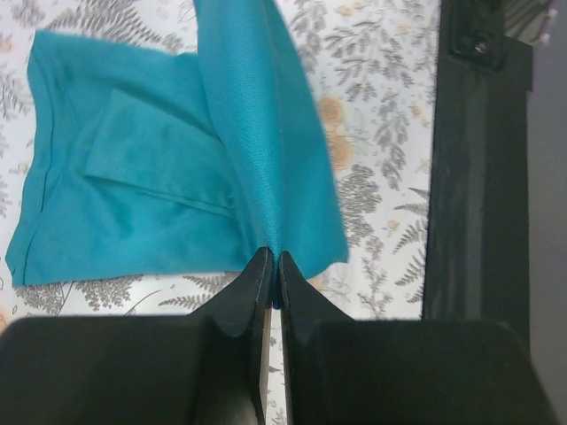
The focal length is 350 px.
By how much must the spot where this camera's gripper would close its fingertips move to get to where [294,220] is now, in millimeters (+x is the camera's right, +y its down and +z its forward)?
(10, -16, 9)

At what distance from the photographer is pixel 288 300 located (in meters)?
0.090

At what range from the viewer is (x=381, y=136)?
348 mm

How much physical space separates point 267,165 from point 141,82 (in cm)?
19.9

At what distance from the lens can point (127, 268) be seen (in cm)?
26.3

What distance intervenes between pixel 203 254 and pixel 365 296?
149 mm

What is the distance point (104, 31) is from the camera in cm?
30.3

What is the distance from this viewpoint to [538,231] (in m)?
0.372

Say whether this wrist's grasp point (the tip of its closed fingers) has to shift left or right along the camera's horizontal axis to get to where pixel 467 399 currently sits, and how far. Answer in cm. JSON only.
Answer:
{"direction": "right", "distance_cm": 1.7}

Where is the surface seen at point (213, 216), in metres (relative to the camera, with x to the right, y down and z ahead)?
(-0.051, 0.001, 0.285)

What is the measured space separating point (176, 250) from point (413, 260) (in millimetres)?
218

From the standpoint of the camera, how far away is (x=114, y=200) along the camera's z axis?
0.877 ft

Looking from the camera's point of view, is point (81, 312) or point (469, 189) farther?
point (469, 189)

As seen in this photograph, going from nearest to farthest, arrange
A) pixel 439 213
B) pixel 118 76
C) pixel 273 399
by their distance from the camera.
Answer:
1. pixel 273 399
2. pixel 118 76
3. pixel 439 213

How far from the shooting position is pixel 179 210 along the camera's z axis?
27.9 cm

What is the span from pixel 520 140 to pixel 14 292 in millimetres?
509

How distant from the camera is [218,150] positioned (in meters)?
0.290

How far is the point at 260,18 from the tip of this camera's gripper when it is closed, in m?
0.105

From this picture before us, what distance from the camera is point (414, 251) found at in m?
0.333

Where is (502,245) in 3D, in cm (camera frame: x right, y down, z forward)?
(23.5, 3.1, 35.8)

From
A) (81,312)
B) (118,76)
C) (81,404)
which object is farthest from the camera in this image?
(118,76)

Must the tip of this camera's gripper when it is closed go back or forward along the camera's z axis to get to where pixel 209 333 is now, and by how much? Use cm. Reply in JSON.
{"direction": "back", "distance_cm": 11.5}

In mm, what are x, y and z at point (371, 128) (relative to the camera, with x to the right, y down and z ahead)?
(95, -87, 347)

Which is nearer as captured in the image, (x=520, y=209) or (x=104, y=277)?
(x=104, y=277)

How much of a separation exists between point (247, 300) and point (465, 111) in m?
0.386

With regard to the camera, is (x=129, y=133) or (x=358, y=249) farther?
(x=358, y=249)

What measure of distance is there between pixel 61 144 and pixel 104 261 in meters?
0.101
